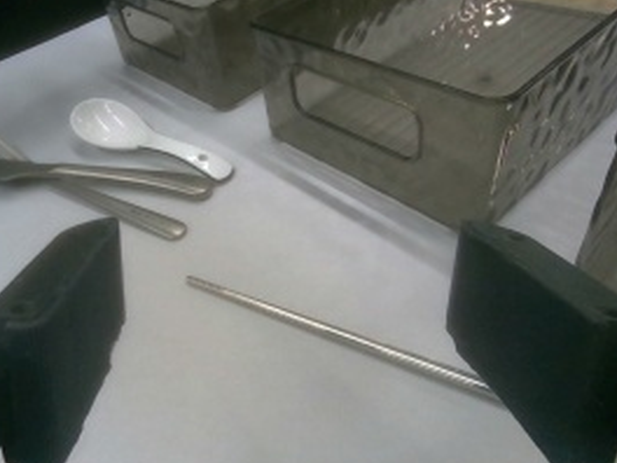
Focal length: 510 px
Can you tell how far the spoon @ (129, 134) is from the camera? (in centimeters) Reply in plain English.
The spoon @ (129, 134) appears at a camera distance of 33.9 cm.

Can you tell how far the surface at (414, 155) is from the camera? (in centimeters) Reply in plain English.
The surface at (414, 155) appears at a camera distance of 24.5 cm.

Can you tell how far the surface at (512, 379) is from the camera? (in centimeters) Reply in plain English.
The surface at (512, 379) appears at a camera distance of 8.9 cm.

Can you tell how far the surface at (569, 57) is from the camera? (in centimeters) Reply in plain English.
The surface at (569, 57) appears at a camera distance of 22.0 cm.

